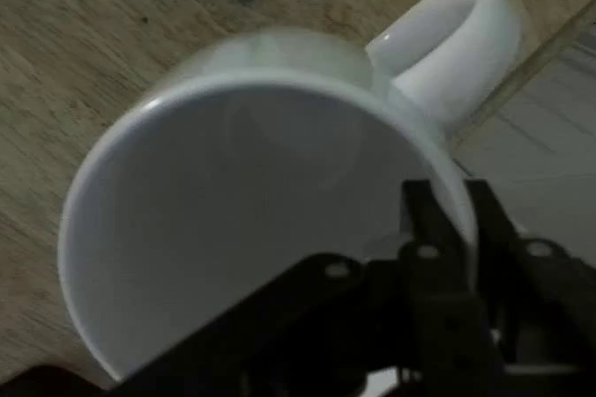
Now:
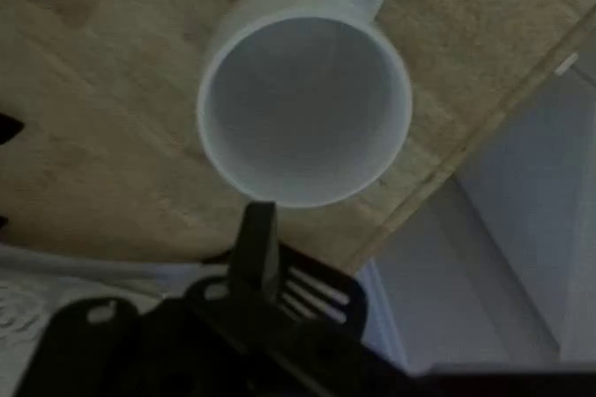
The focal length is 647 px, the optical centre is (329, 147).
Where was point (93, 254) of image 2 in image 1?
out of view
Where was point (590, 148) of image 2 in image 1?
hidden
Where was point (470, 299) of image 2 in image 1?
hidden
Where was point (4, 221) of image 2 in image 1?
out of view
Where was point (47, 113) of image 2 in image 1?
out of view
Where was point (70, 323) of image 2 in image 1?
on the gripper
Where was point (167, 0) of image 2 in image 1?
out of view
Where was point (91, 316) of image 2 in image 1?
on the gripper
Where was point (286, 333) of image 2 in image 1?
on the gripper
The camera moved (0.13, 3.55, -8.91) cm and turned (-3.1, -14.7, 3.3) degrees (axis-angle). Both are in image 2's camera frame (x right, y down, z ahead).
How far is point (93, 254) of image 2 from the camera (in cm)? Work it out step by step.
Match in image 1: out of view, so can't triangulate
Depth ~ 43.3 cm
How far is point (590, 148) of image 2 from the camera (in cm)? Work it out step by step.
Match in image 1: hidden, so can't triangulate
Depth ~ 55.0 cm
